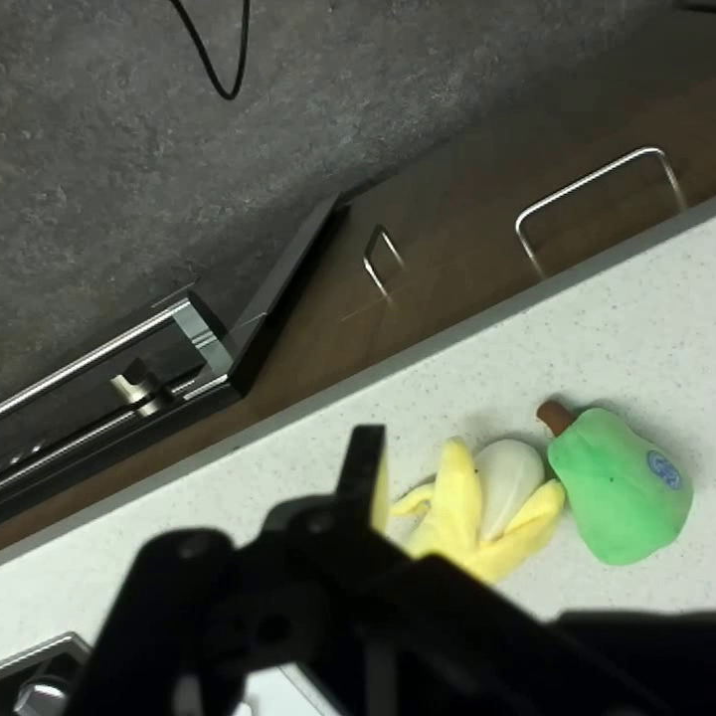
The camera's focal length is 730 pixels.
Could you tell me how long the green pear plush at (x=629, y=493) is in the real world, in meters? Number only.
0.081

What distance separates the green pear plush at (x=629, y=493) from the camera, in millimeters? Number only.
381

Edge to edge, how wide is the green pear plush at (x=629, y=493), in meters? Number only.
0.056

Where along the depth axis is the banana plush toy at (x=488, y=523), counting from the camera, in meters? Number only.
0.398

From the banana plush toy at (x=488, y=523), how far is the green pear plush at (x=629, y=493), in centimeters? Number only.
7.7

